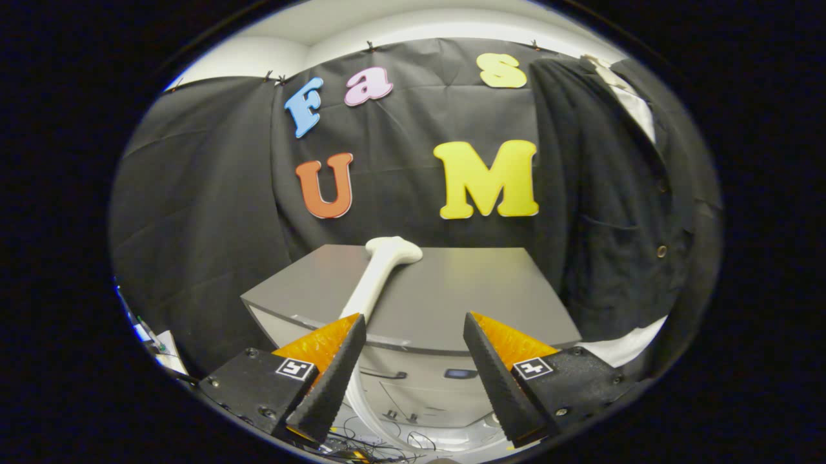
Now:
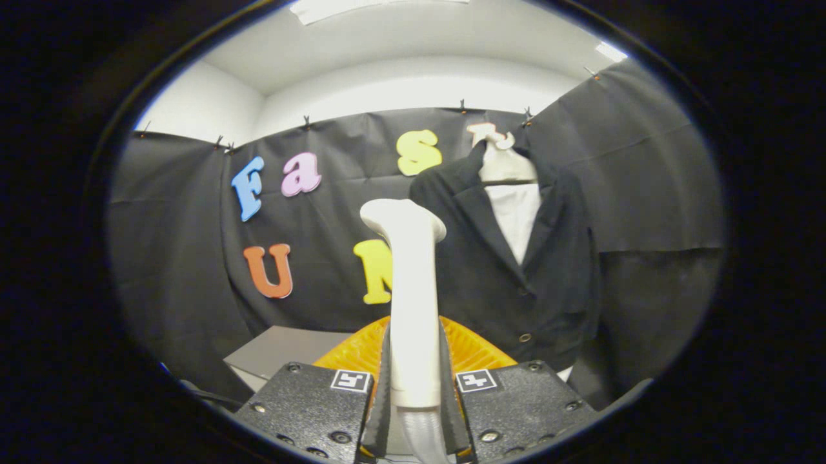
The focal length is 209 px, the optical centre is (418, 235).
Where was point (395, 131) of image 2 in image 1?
[472, 52]
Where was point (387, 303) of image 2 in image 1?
[467, 218]
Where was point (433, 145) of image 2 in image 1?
[515, 67]
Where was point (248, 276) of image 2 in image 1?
[298, 196]
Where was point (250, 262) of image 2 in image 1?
[303, 180]
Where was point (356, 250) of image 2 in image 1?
[436, 152]
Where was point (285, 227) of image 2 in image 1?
[348, 136]
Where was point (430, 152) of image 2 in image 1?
[513, 71]
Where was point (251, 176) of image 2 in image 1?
[309, 95]
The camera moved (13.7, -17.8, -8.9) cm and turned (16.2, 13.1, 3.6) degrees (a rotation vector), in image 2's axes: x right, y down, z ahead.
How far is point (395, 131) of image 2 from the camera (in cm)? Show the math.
Match in image 1: (472, 52)
Lens distortion: too large to triangulate
Estimated depth ≈ 81.1 cm
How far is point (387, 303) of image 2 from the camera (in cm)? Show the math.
Match in image 1: (467, 218)
Lens distortion: too large to triangulate
Estimated depth ≈ 81.2 cm
